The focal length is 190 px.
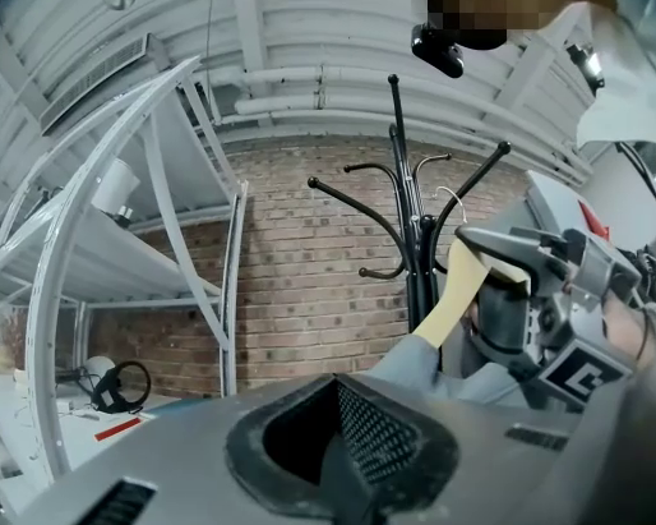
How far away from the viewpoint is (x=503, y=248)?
0.132m

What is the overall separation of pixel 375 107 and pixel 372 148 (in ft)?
0.881

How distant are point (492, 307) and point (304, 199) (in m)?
0.968

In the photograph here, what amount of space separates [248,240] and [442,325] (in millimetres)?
907

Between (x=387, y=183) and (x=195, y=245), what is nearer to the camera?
(x=195, y=245)

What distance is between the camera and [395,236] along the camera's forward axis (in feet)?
1.105

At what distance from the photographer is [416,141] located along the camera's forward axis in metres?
1.298

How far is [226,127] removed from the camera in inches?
46.34

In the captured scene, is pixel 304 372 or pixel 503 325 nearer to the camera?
pixel 503 325

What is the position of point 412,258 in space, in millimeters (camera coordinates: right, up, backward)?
(151, 8, -327)

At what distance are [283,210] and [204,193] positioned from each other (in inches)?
15.08

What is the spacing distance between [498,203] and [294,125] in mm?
1608

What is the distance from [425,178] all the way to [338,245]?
2.564 feet

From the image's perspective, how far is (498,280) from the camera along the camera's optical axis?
154 mm

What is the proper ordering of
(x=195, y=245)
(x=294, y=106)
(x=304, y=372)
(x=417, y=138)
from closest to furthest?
(x=304, y=372), (x=195, y=245), (x=294, y=106), (x=417, y=138)

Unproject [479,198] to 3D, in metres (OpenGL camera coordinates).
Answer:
(1.052, 0.466, -1.117)

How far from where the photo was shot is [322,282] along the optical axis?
82.2 centimetres

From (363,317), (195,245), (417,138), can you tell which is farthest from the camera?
(417,138)

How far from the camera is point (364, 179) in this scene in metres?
1.076

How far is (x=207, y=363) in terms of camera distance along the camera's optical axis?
2.202 feet

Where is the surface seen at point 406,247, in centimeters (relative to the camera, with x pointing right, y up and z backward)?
(14.5, 3.0, -34.1)

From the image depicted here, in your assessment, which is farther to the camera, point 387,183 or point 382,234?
point 387,183

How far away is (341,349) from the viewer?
72.0 cm
